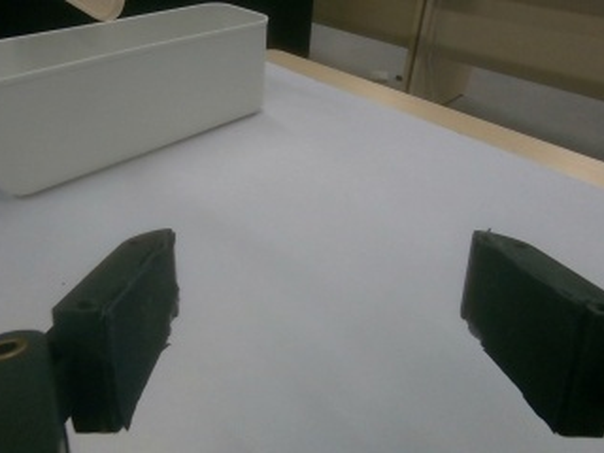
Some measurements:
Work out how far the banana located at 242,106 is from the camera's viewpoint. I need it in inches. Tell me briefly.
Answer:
I don't see a banana.
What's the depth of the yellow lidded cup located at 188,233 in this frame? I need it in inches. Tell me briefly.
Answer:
I can't answer that: there isn't a yellow lidded cup in the photo.
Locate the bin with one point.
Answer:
100,85
